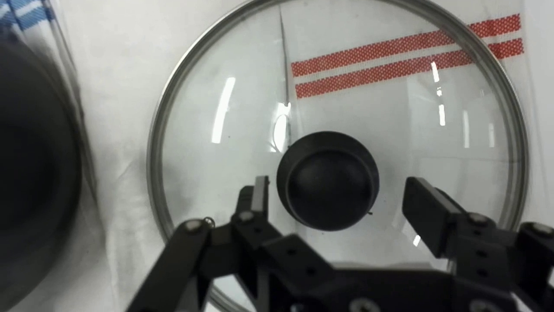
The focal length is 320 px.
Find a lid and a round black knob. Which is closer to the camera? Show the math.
Lid: pixel (345, 69), depth ≈ 21.4 cm
Round black knob: pixel (327, 173), depth ≈ 17.3 cm
Compare the depths: 17.3 < 21.4
Closer to the camera: round black knob
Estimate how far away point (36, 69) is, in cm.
21.2
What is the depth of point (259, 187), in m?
0.147
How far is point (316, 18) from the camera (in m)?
0.211
